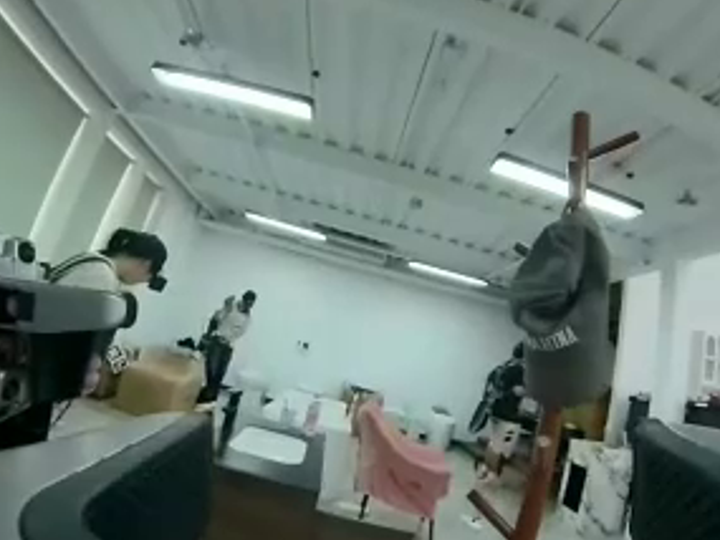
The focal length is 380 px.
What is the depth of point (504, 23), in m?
1.64
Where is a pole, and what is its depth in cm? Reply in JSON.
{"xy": [531, 503], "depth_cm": 45.5}
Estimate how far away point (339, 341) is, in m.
4.92
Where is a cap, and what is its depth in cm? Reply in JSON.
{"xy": [559, 286], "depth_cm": 46.8}
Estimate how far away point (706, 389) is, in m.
3.60
